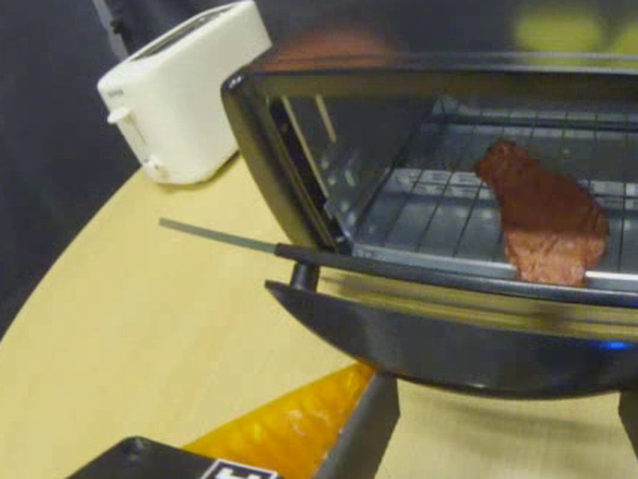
In this image, the depth of the white toaster at <185, 88> is roughly 19.2 inches.
Measured from the camera, the table at <147, 335> is 16.2 inches away.
The distance between the lens and the point at <128, 73> is 18.2 inches.
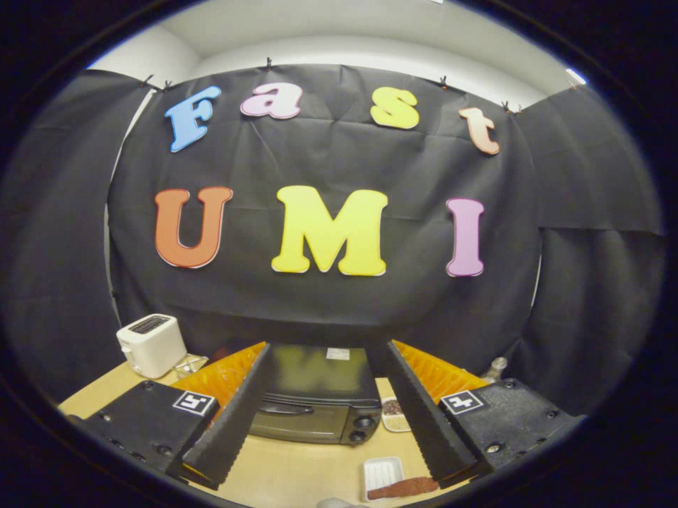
In this image, the depth of the handle at <285, 408> is roughly 10.3 inches.
Measured from the camera, the point at <176, 375> is 17.6 inches away.
The distance between the lens and the black toaster oven at <313, 395> is 12.0 inches.
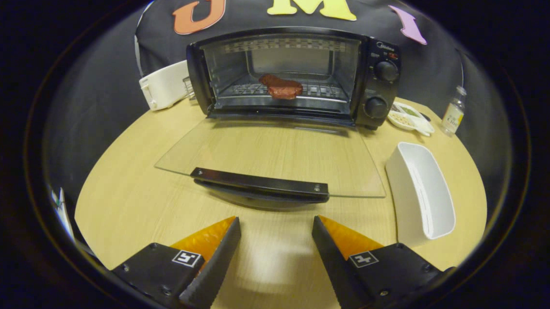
In this image, the depth of the small white dish at <408, 119> is roughly 10.6 inches.
Measured from the camera, the white toaster at <165, 84> is 14.2 inches away.
The distance between the lens and the point at <277, 225> is 5.5 inches.
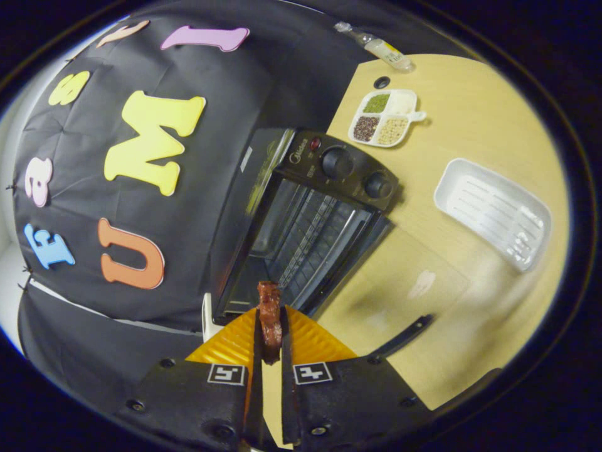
In this image, the depth of the point at <351, 356> is roughly 3.0 inches.
Measured from the camera, the point at <337, 304> is 13.4 inches away.
The distance between the lens and the open black metal toaster oven at <304, 220> is 16.6 inches.
